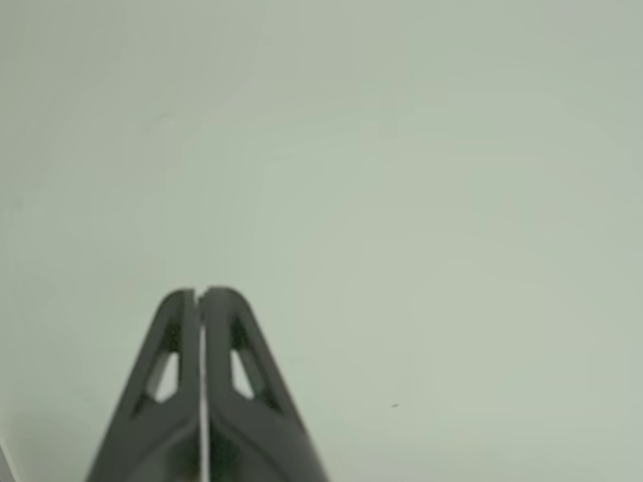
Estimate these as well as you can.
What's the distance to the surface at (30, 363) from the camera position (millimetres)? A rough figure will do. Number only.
822
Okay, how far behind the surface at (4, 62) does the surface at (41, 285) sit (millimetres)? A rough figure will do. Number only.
118
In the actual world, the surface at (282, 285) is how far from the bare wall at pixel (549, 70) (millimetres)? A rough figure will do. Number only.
350
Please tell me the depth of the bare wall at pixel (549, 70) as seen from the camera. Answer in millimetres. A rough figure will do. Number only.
717
